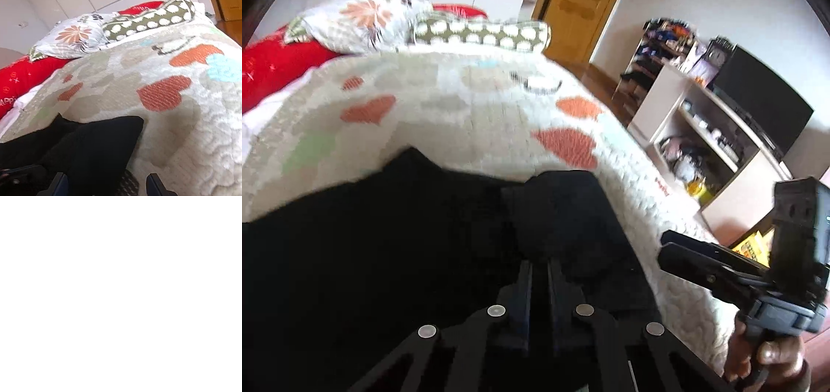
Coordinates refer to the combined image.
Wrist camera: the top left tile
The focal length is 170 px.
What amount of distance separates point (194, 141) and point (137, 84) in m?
0.178

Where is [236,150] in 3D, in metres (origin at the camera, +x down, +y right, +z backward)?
(0.047, 0.124, -0.136)

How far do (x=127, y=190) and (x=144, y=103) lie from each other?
0.481ft

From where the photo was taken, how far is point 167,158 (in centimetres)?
16.9

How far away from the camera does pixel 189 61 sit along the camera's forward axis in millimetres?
303

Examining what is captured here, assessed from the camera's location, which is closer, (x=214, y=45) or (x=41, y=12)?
(x=214, y=45)

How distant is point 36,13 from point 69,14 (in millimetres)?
560

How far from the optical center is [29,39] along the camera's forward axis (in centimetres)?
198.9

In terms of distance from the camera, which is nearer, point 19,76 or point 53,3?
point 19,76

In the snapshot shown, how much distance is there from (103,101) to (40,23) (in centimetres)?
251.8

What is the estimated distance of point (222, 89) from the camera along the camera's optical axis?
0.213m

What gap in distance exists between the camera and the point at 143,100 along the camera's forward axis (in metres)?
0.274

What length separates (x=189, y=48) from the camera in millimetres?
353

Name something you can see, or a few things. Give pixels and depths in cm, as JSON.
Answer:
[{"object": "red cushion", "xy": [5, 99], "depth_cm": 76.7}, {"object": "pants", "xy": [91, 152], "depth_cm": 20.3}]

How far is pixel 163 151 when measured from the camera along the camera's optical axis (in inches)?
7.06

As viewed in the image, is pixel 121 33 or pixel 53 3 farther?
pixel 53 3

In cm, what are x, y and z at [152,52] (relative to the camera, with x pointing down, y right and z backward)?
(-12.5, 8.6, -42.9)

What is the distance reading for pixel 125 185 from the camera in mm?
159
